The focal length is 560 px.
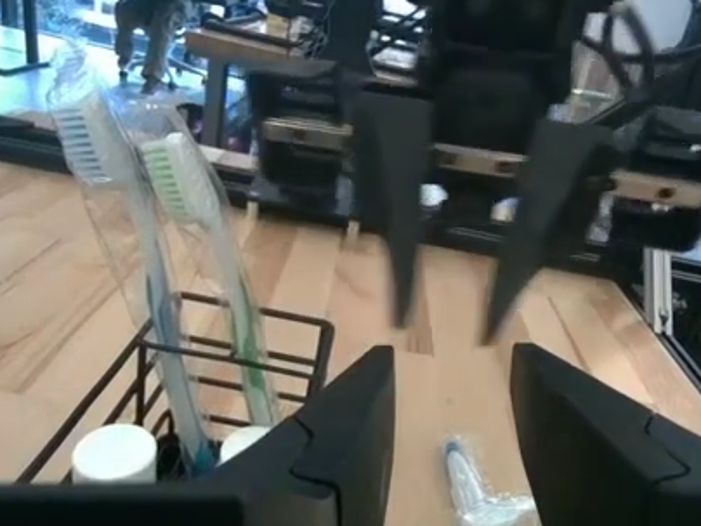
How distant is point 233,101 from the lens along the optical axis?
1.943m

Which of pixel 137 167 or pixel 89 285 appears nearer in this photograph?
pixel 137 167

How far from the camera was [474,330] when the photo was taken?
1.533 ft

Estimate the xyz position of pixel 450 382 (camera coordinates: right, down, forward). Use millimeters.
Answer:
(72, 85, 396)

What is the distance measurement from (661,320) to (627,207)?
375 millimetres

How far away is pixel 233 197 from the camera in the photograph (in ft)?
1.995

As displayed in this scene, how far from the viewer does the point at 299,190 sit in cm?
24.7

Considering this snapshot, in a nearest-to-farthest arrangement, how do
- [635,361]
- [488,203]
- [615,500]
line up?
[615,500], [488,203], [635,361]

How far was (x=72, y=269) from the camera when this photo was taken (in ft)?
1.464

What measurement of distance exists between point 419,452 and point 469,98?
0.214 metres

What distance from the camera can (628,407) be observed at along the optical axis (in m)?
0.073

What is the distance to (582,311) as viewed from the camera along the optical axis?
0.536 metres

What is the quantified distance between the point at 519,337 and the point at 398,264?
13.12 inches

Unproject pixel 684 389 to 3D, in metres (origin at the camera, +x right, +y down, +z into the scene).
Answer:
(0.277, 0.105, 0.438)

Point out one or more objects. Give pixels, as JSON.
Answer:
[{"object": "low black wire holder", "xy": [271, 365]}]

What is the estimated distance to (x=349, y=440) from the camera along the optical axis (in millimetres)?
67

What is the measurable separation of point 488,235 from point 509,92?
16.90 inches
